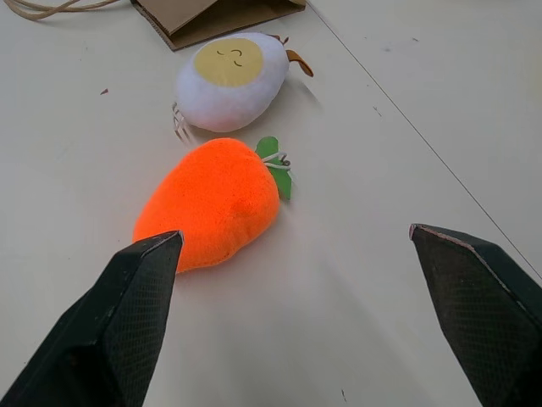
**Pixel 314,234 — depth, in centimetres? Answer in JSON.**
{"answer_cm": 21.0}

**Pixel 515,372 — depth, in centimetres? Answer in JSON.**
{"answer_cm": 6.1}

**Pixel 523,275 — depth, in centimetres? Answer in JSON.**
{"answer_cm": 6.6}

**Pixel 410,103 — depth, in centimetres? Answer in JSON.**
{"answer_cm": 30.2}

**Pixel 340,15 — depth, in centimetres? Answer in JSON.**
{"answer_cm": 34.4}

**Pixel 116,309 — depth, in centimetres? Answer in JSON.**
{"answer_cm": 6.2}

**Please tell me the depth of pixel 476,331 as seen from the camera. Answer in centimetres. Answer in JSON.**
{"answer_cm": 7.3}

